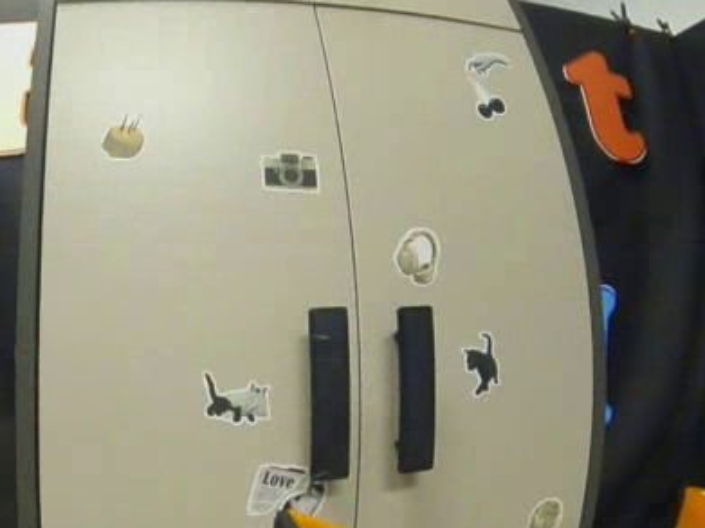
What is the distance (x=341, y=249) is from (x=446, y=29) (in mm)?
296

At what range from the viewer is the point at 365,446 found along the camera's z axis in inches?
16.39

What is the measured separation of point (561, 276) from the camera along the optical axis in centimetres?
51.0

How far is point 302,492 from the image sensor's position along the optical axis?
0.397m

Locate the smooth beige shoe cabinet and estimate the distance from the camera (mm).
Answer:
(302, 330), 418 mm

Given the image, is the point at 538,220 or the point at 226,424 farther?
the point at 538,220

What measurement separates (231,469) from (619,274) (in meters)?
0.768

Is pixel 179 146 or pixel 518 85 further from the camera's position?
pixel 518 85

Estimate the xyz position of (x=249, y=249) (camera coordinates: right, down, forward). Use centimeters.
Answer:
(-7.5, -1.2, 41.7)

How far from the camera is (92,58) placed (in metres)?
0.409

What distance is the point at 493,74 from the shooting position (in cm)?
54.7

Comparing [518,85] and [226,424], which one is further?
[518,85]

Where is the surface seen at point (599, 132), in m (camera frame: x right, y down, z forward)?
(0.457, -0.247, 0.934)

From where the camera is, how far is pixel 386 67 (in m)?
0.504

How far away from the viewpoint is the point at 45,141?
0.382m

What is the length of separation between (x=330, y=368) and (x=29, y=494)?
23.4 centimetres

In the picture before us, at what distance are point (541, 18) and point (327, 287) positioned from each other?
0.857m

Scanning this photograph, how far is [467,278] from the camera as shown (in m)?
0.475
